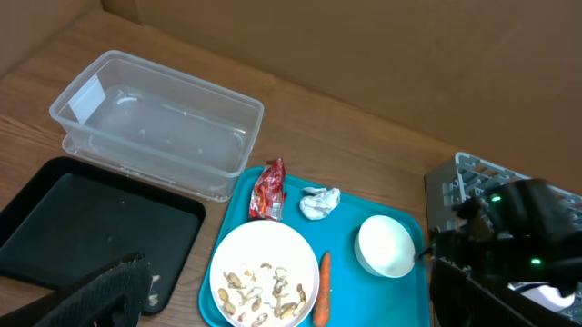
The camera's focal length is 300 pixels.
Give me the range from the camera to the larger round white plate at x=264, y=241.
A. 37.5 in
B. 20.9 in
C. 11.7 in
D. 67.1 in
B. 20.9 in
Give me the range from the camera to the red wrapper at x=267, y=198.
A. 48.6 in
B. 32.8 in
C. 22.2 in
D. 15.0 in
C. 22.2 in
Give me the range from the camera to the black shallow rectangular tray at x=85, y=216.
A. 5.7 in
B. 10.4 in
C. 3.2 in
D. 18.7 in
D. 18.7 in
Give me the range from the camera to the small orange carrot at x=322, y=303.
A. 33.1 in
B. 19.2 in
B. 19.2 in
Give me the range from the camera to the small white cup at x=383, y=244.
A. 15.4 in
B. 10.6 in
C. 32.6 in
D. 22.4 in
D. 22.4 in
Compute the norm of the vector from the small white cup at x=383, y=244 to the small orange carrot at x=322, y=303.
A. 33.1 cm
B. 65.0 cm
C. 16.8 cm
C. 16.8 cm
